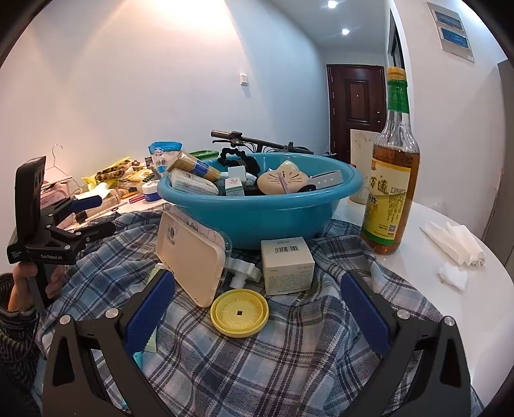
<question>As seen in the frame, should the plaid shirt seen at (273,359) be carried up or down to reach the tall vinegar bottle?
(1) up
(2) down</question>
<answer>1</answer>
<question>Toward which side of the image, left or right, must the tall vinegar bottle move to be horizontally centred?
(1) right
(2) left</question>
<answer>2</answer>
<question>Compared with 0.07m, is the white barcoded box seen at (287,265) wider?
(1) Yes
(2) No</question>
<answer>2</answer>
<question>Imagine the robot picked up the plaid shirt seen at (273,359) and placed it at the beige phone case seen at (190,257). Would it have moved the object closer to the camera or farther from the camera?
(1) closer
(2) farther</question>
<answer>2</answer>
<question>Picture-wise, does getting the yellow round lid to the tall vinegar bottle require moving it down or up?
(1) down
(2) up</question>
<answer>2</answer>
